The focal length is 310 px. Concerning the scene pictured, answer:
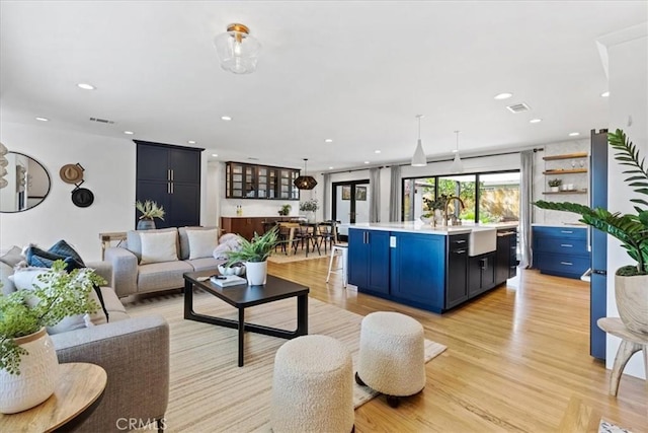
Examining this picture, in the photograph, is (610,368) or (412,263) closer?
(610,368)

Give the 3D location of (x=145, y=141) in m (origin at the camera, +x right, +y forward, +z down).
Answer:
(-3.48, 5.98, -1.46)

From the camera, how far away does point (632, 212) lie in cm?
216

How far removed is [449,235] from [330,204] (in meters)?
7.96

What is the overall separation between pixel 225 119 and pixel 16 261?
2.92 metres

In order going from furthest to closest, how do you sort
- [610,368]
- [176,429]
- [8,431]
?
[610,368]
[176,429]
[8,431]

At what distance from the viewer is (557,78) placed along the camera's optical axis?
2967mm

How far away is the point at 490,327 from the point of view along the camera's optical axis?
311 cm

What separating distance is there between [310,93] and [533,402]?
128 inches

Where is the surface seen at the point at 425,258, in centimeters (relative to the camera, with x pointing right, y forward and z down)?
(116, 352, 48)

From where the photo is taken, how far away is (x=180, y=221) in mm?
6559

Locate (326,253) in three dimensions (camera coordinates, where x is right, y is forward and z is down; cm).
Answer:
(6, 786, 93)

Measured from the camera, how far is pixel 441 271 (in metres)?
3.37

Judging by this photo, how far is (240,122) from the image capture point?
15.1ft

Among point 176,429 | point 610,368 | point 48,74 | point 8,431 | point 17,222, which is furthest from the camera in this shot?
point 17,222

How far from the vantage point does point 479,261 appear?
13.1 feet

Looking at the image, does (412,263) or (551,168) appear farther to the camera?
(551,168)

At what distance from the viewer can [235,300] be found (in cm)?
230

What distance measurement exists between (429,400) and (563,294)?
3655 millimetres

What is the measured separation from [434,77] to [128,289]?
13.1 ft

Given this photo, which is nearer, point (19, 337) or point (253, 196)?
point (19, 337)

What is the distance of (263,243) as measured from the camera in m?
2.71

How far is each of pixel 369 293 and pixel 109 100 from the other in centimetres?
404
